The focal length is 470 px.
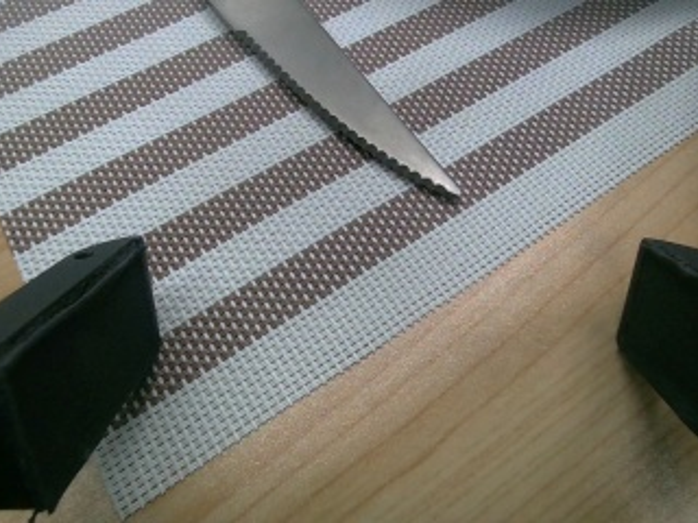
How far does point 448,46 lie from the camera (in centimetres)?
12.6

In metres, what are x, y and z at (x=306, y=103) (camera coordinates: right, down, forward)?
(-0.011, -0.040, 0.118)

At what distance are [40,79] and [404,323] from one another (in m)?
0.11

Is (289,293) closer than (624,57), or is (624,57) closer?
(289,293)

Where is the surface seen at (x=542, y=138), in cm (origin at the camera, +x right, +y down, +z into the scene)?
(4.7, -3.0, 11.4)

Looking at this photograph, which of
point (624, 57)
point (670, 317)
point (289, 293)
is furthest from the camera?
point (624, 57)

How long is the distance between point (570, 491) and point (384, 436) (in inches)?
1.36

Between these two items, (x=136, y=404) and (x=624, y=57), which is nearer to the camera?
(x=136, y=404)

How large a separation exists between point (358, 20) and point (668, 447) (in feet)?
0.41

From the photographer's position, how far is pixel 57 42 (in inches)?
5.01

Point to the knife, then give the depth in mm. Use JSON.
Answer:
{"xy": [332, 88], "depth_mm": 117}

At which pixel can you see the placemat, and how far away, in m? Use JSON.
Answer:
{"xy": [256, 205], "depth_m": 0.107}

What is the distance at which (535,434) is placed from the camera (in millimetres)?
88

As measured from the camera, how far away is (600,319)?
0.10 metres

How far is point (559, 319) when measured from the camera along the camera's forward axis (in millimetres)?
96

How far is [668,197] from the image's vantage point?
10.8 centimetres

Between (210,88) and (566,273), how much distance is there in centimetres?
9.6

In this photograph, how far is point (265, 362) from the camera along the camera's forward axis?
0.305 ft

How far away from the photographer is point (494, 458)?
86mm
